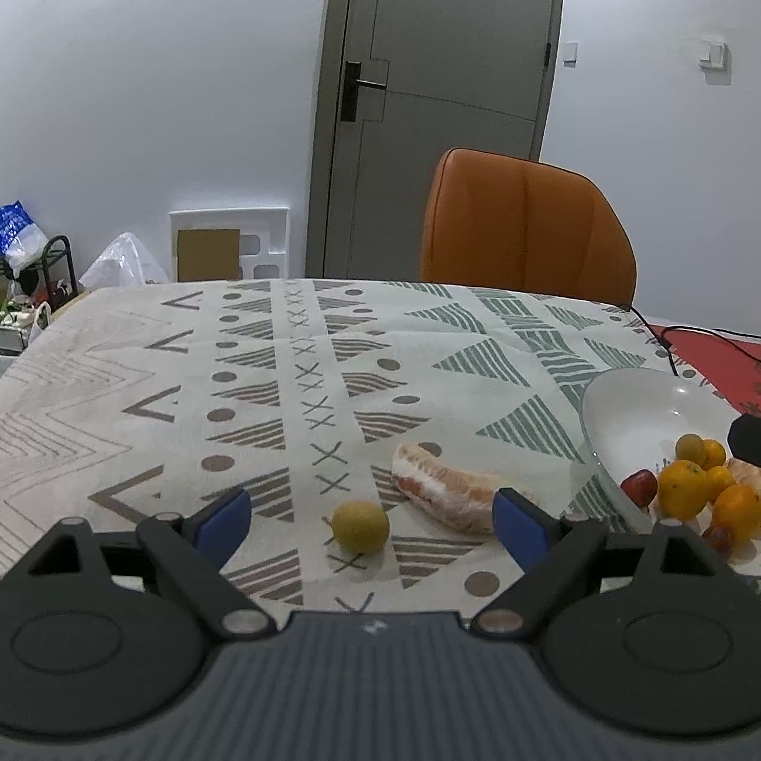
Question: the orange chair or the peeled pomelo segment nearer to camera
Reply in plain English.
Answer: Weighing the orange chair against the peeled pomelo segment for camera distance, the nearer is the peeled pomelo segment.

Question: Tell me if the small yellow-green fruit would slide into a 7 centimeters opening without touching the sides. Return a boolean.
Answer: true

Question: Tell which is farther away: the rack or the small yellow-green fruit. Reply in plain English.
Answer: Comparing how far the rack and the small yellow-green fruit are from the camera, the farther is the rack.

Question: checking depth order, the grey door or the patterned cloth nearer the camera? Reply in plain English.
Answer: Of the grey door and the patterned cloth, nearest the camera position is the patterned cloth.

